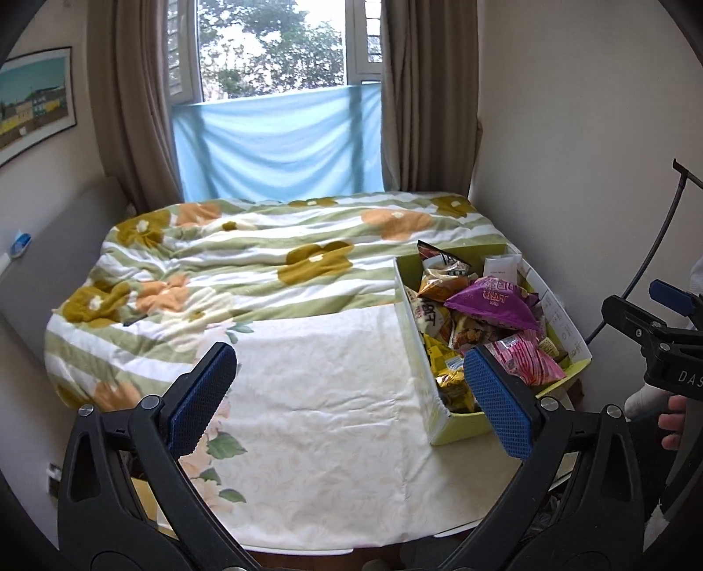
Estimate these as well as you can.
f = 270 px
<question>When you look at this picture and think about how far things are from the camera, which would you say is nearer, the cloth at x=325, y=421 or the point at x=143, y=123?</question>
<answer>the cloth at x=325, y=421</answer>
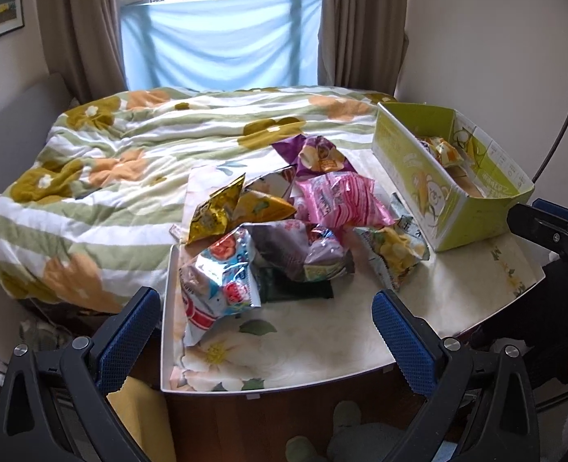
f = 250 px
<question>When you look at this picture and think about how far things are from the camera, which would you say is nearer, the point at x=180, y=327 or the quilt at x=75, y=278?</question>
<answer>the point at x=180, y=327</answer>
